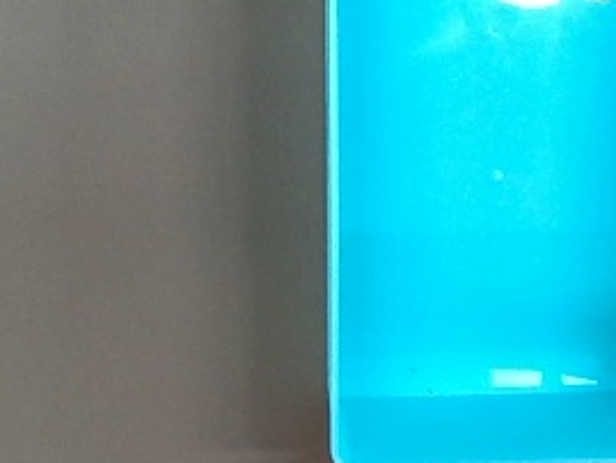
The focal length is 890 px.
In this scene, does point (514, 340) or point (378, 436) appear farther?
point (514, 340)

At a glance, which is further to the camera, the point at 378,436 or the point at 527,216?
the point at 527,216

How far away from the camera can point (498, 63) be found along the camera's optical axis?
1.920 ft

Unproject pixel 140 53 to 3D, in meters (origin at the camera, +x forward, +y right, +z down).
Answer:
(0.561, -0.107, -0.113)

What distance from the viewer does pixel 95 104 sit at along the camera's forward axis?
562mm

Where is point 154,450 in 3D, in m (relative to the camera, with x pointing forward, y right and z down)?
(0.600, -0.106, 0.151)

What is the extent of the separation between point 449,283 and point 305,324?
0.329 feet

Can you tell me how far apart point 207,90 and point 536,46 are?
0.701 ft

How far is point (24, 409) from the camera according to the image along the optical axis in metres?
0.587

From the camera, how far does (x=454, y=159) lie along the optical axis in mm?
592

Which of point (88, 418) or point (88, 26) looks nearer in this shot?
point (88, 26)

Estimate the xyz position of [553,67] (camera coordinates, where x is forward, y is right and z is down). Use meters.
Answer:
(0.589, 0.156, -0.105)

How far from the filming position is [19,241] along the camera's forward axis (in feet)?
1.870

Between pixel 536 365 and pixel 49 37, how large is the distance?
390mm

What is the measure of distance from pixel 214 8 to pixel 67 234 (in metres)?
0.174

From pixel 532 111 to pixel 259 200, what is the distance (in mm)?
186

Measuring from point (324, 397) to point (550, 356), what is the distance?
0.513 ft

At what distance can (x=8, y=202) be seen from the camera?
0.566m

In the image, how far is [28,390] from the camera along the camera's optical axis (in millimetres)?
585

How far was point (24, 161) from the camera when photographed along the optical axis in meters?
0.563

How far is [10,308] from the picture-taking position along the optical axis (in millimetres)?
576
